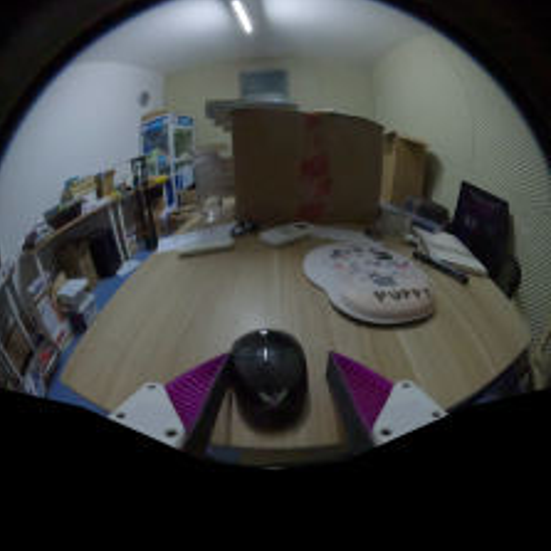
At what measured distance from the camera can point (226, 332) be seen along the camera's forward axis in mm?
240

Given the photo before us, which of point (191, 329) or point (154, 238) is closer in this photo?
point (191, 329)

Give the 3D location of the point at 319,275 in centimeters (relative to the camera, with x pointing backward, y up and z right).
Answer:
(-34.0, 0.0, 7.1)

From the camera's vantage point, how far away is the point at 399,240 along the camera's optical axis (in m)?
0.484

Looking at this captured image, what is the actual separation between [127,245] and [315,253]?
2395 mm

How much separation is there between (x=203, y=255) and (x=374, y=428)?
16.19 inches

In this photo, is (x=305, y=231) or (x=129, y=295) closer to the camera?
(x=129, y=295)

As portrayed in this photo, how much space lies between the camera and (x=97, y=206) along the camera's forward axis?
56.54 inches

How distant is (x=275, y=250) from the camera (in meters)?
0.431

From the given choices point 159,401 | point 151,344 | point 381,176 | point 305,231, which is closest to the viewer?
point 159,401

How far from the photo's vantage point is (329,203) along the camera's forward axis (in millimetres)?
550

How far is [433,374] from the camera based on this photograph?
167mm

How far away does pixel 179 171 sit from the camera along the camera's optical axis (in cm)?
289.6

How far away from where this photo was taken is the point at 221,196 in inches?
24.38

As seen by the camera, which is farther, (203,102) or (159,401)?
(203,102)

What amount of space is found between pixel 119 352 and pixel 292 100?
4204 mm

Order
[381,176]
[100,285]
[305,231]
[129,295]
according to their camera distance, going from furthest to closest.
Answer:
[100,285], [381,176], [305,231], [129,295]

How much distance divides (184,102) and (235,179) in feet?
13.533

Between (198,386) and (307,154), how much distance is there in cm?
53.1

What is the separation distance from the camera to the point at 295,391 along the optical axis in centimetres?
14.9

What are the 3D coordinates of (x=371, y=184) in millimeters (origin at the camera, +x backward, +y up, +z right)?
(-531, 259, 274)

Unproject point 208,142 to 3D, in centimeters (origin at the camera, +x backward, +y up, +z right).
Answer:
(-324.0, 241.7, -120.8)

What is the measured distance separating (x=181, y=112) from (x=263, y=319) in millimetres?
4435
